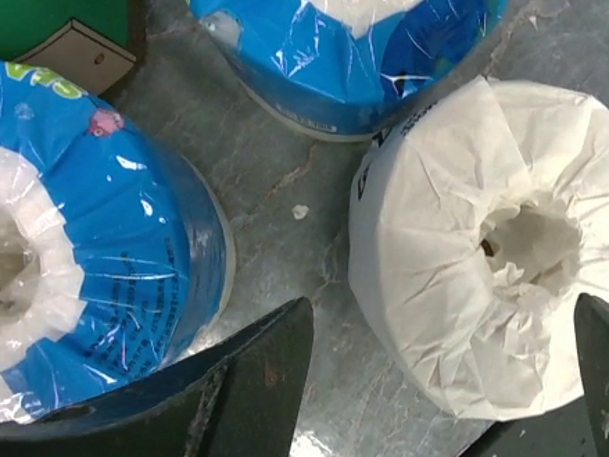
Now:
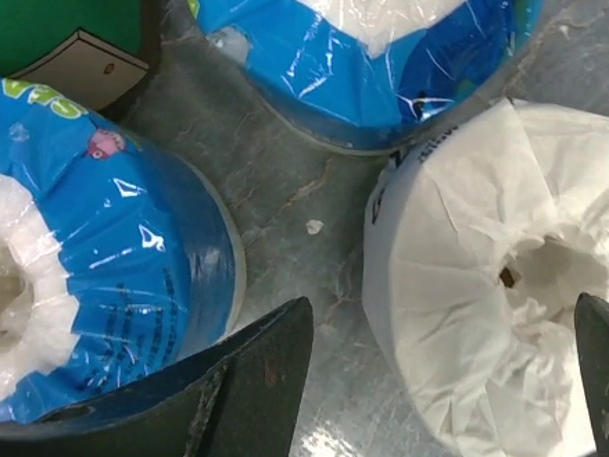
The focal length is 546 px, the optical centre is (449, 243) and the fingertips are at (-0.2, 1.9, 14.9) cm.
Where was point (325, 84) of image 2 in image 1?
[312, 63]
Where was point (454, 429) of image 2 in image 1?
[442, 383]
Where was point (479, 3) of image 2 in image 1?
out of view
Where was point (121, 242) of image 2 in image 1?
[123, 214]
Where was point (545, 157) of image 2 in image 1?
[519, 128]
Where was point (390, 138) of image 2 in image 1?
[372, 121]
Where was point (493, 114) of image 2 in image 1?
[469, 89]
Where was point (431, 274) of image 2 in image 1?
[416, 237]
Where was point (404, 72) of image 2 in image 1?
[385, 53]
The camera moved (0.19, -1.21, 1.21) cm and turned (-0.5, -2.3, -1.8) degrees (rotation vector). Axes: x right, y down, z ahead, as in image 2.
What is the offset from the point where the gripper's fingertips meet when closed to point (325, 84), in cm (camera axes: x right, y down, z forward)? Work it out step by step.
Match in image 1: (312, 63)
Lens distortion: small
Corrected for the turn = (312, 63) rotated by (0.5, 2.3, 1.8) degrees = (340, 55)
Disparity in y = 55 - 84 = -29 px
Pixels from centre = 55 - 243 = -188 px
Depth = (focal length * move down - pixels from centre * move ahead) / disparity = (546 * (-1.21) - (-188) * 1.21) / (-29) = (-660.66 - (-227.48)) / (-29) = -433.18 / (-29) = 14.9 cm
Right of the camera = (x - centre x) * depth / focal length = (325 - 449) * 14.9 / 546 = -3.4 cm
Down from the camera = (y - centre y) * depth / focal length = (84 - 243) * 14.9 / 546 = -4.3 cm
From the fingertips = (right, down, depth) - fingertips = (-3.4, -4.3, 14.9) - (-0.2, 1.9, 14.9) = (-3.2, -6.2, 0.0) cm
Between the fingers? no
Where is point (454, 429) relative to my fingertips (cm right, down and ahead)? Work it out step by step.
Match in image 1: (442, 383)
Lens distortion: small
Corrected for the turn = (442, 383) rotated by (0.5, 2.3, 1.8) degrees = (460, 378)
Disparity in y = 378 - 429 = -51 px
Pixels from centre = 378 - 243 = 135 px
Depth = (focal length * move down - pixels from centre * move ahead) / disparity = (546 * (-1.21) - 135 * 1.21) / (-51) = (-660.66 - 163.35) / (-51) = -824.01 / (-51) = 16.2 cm
Right of the camera = (x - centre x) * depth / focal length = (454 - 449) * 16.2 / 546 = 0.1 cm
Down from the camera = (y - centre y) * depth / focal length = (429 - 243) * 16.2 / 546 = 5.5 cm
From the fingertips = (right, down, depth) - fingertips = (0.1, 5.5, 16.2) - (-0.2, 1.9, 14.9) = (0.3, 3.6, 1.3) cm
Between the fingers? no
